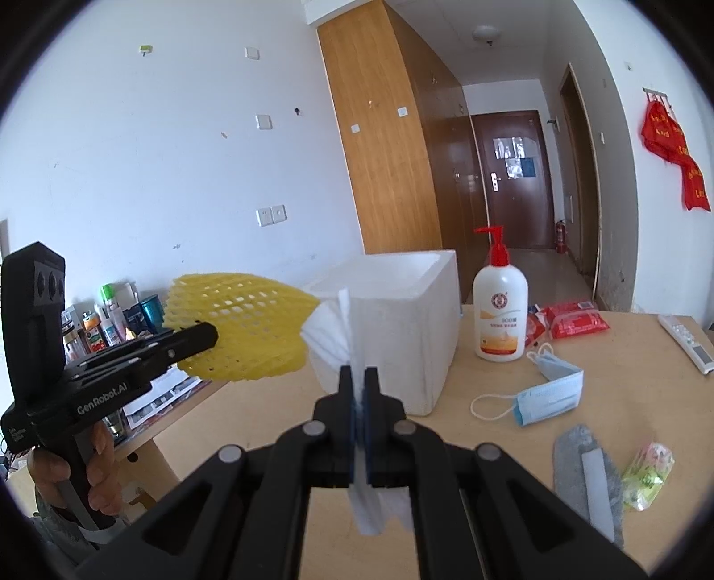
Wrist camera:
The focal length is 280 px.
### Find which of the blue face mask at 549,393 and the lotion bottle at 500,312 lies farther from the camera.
lotion bottle

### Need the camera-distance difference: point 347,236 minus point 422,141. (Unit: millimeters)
385

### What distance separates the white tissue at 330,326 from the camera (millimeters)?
132

